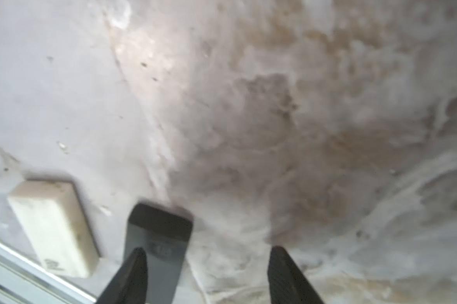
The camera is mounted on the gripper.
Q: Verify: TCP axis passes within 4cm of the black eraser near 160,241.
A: Yep.
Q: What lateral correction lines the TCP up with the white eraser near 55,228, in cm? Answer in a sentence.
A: The lateral move that lines the hand up with the white eraser near 55,228 is 6.3cm left.
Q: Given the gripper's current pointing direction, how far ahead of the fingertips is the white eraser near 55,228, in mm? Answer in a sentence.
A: Counting only the direction the gripper points, the white eraser near 55,228 is ahead of the jaw tips by 13mm.
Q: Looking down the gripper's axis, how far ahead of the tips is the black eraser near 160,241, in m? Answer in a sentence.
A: Along where the gripper points, the separation between its tips and the black eraser near 160,241 is 0.007m.
